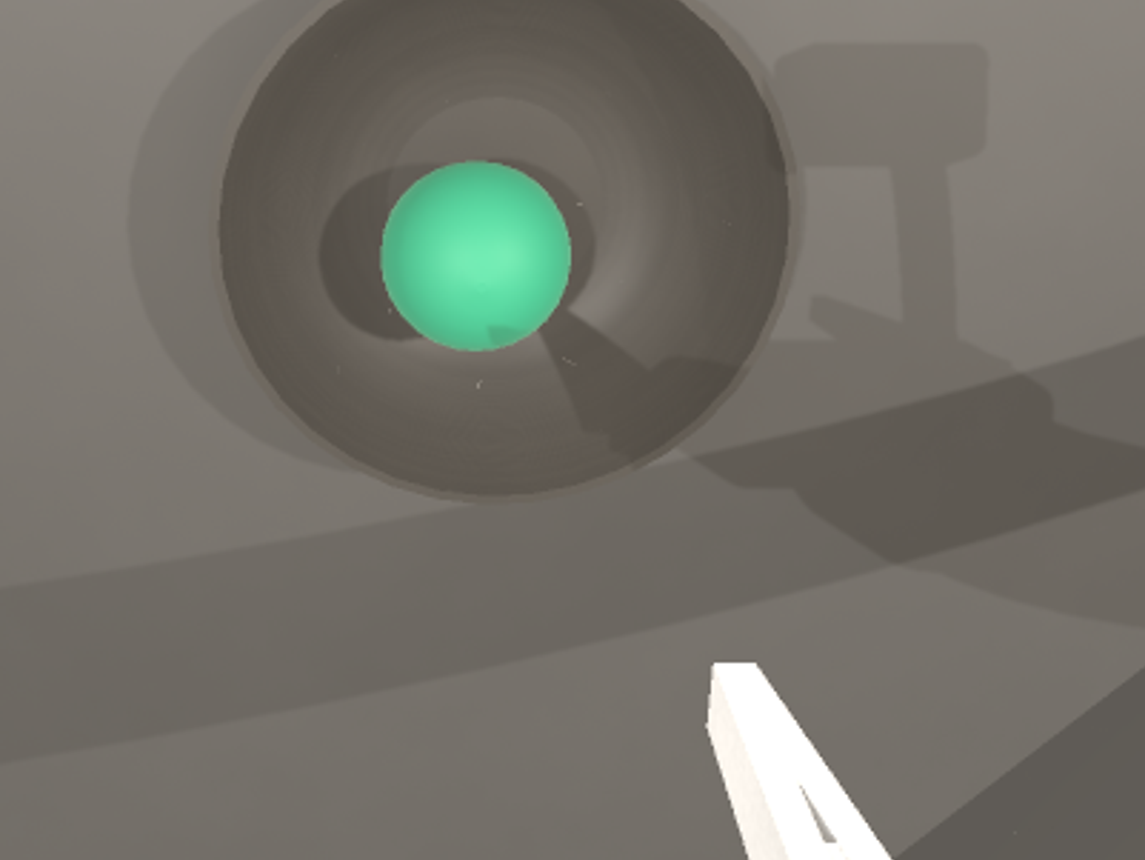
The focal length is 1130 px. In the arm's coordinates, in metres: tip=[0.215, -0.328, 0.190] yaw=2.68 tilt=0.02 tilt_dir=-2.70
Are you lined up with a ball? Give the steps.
Ball: pixel (475, 255)
Spot straight below the gripper: (377, 146)
Error right in the picture ≈ 0.028 m
Error up in the picture ≈ -0.018 m
Picture right, in the arm's axes = (cos(yaw), sin(yaw)) = (cos(2.68), sin(2.68)) = (-0.895, 0.445)
Picture up, in the arm's axes = (-sin(yaw), cos(yaw)) = (-0.445, -0.895)
Move = error right × picture right + error up × picture up = 0.028 × (-0.895, 0.445) + (-0.018) × (-0.445, -0.895) = (-0.017, 0.029) m
Target = tip + move = (0.215, -0.328) + (-0.017, 0.029) = (0.198, -0.299) m
Length of the move = √((-0.017)² + 0.029²) = 0.034 m
Lined up (within 0.02 m)? 0.034 ≥ 0.02, so no
